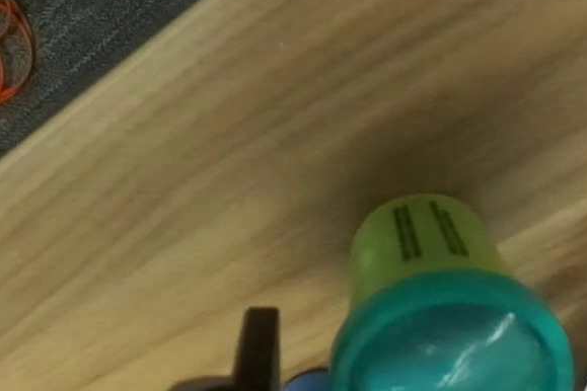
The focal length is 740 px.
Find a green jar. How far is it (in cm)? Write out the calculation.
Position in the image: (453, 353)
Endpoints: (344, 318), (573, 361)
Size in pixels = sqrt((573 - 344)^2 + (361 - 318)^2) = 233 px
Physical size: about 4.7 cm
Depth = focal length * physical size / size in pixels = 740 * 4.7 / 233 = 14.9 cm
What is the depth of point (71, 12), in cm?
126.4
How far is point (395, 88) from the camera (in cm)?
18.0
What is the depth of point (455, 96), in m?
0.180
